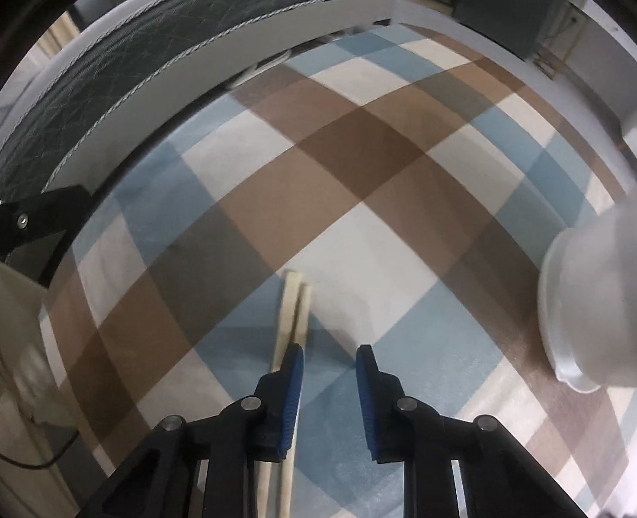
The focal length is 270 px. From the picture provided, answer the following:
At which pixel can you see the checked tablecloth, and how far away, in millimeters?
[368, 165], 157 millimeters

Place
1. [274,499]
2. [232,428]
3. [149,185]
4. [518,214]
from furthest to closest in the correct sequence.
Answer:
1. [149,185]
2. [518,214]
3. [274,499]
4. [232,428]

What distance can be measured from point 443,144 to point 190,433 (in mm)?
211

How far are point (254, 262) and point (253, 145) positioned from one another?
84 millimetres

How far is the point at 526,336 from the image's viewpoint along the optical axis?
4.65 inches

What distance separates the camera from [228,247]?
14.5cm

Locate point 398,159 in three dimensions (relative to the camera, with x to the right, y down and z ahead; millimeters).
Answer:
(51, -65, 158)

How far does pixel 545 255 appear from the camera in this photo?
5.19 inches

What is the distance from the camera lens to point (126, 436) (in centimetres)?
11.0

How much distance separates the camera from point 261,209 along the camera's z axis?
0.15 m

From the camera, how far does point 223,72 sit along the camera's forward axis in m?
0.52

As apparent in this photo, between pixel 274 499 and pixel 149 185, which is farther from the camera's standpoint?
pixel 149 185

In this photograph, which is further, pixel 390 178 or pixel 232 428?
pixel 390 178

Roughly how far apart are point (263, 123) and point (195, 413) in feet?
0.63

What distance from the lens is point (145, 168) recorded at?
0.563 feet

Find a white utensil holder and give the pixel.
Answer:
(606,294)

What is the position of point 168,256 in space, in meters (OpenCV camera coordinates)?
(-0.092, -0.003, 0.146)

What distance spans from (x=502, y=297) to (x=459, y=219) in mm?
53

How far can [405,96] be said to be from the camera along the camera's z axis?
179 millimetres
